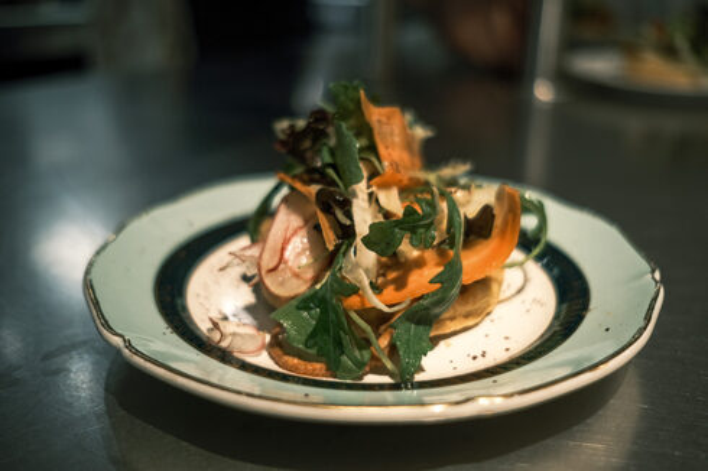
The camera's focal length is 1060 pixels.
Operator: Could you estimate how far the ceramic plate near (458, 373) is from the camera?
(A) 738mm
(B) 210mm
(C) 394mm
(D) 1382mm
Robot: (C)
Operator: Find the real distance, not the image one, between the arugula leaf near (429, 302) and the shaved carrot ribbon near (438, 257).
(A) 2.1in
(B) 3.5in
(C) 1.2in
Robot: (C)
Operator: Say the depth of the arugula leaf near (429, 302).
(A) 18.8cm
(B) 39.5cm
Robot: (B)
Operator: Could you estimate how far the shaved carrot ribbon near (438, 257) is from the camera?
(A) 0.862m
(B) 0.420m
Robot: (B)
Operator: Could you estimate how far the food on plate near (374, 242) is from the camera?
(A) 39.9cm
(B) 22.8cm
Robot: (A)
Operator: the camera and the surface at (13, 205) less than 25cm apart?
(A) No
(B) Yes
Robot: (A)
